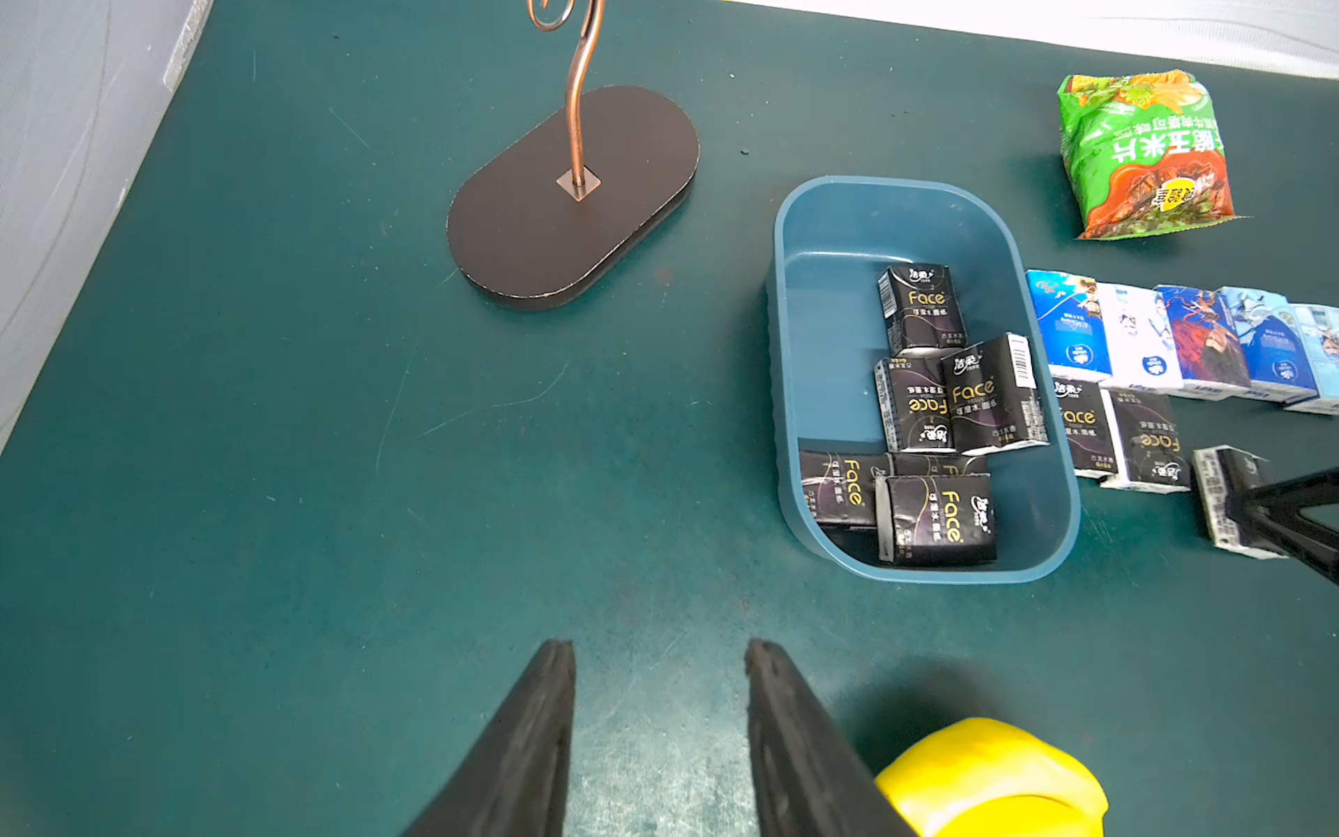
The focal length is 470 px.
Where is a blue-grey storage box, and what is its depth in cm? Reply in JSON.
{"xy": [853, 224], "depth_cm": 34.4}
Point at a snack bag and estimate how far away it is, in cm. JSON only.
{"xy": [1141, 144], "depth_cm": 36.0}
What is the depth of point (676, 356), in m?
0.336
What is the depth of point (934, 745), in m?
0.236
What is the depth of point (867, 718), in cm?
27.4
